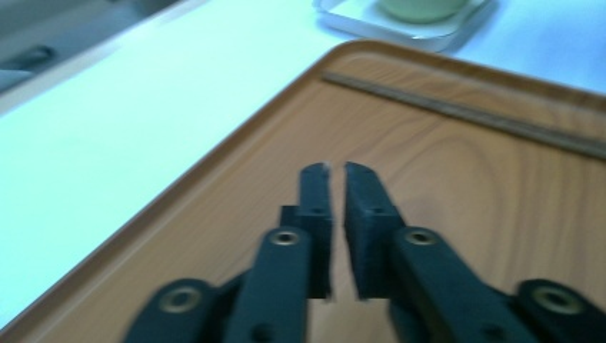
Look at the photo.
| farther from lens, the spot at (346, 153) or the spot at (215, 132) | The spot at (215, 132). |
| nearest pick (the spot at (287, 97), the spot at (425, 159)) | The spot at (425, 159). |
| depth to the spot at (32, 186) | 0.225 m. |
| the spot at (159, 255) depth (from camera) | 0.175 m. |
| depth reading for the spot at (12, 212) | 0.211 m. |
